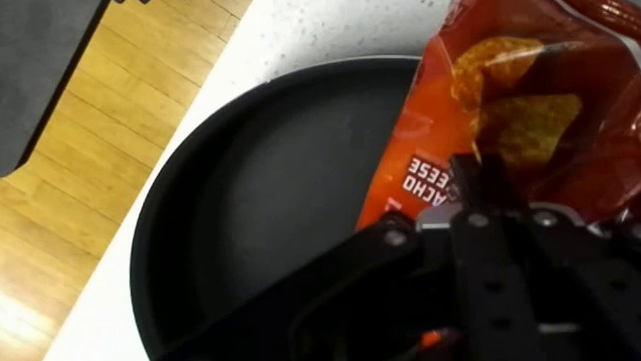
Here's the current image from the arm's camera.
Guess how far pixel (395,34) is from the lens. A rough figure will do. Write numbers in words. Three hundred fourteen millimetres.
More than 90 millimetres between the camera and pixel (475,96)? Yes.
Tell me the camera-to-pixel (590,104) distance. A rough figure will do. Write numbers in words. One hundred fifty-six millimetres.
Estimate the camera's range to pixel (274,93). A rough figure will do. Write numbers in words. Two hundred ninety-eight millimetres.
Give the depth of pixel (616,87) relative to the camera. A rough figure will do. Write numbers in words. One hundred fifty-four millimetres.
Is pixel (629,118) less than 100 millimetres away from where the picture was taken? No.
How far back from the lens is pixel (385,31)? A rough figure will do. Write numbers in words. Three hundred fourteen millimetres.
